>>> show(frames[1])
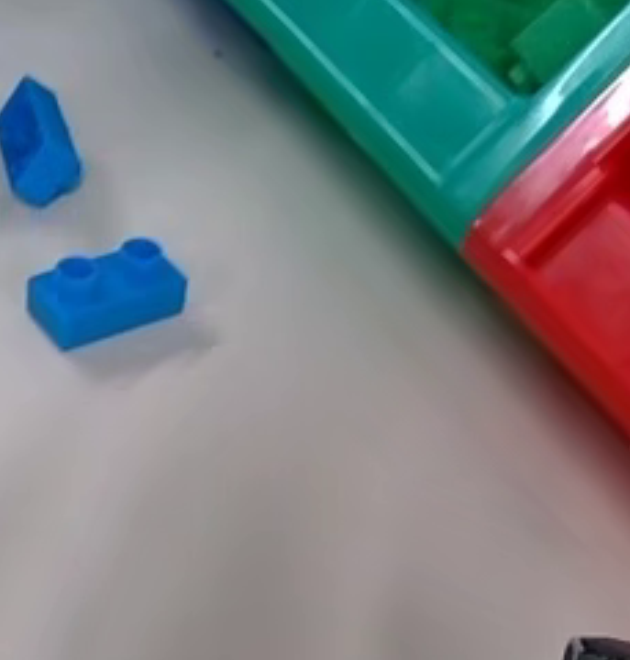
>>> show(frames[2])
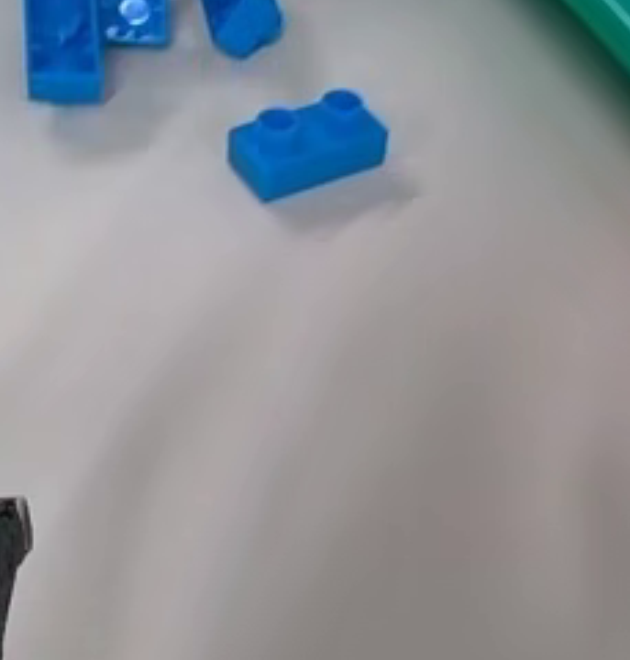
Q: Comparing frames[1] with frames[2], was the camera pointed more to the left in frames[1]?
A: no
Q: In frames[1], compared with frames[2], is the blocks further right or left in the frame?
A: left
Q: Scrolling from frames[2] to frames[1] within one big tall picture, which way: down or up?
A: up
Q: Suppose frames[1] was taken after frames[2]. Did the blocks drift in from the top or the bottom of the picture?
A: the top
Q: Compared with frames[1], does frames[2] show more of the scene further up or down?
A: down
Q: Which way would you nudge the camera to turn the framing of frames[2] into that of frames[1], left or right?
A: right
